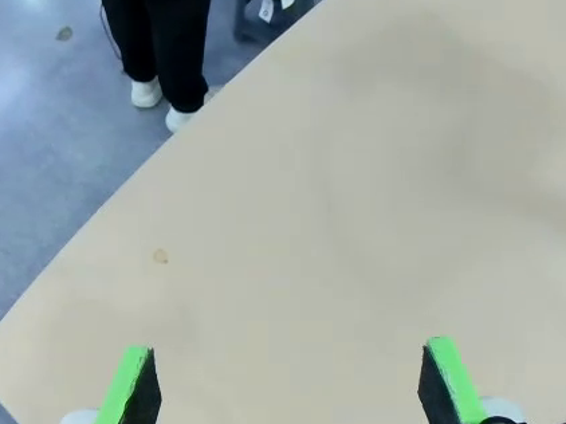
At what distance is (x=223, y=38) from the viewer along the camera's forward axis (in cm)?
186.3

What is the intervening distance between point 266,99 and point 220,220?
0.18 m

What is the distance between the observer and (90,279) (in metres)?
0.53

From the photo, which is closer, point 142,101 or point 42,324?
point 42,324

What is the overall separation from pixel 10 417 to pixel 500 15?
165.1 cm

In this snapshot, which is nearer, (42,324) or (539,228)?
(42,324)

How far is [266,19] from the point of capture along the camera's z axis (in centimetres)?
163.4

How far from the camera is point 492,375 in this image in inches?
19.41

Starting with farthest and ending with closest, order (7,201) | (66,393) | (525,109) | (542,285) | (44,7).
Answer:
(44,7), (7,201), (525,109), (542,285), (66,393)

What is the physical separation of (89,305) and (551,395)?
54.7cm

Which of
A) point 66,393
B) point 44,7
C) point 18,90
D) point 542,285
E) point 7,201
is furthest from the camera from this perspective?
point 44,7

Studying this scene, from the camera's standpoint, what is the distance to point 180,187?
581 mm

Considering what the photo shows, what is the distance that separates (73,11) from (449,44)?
1.86m

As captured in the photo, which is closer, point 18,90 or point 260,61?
point 260,61

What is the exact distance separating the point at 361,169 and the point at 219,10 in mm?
1601

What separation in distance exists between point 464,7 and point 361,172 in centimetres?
39.1

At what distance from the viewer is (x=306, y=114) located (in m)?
0.63

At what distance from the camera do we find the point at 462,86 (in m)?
0.66

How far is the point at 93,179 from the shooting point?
5.230ft

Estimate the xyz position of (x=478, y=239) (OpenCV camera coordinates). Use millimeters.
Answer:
(238, 33, 561)

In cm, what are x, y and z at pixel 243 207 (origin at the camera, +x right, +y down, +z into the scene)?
(-4.7, -0.6, 57.1)

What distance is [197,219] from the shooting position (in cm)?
56.4

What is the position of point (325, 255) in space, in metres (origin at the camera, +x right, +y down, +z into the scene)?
(0.048, 0.049, 0.549)
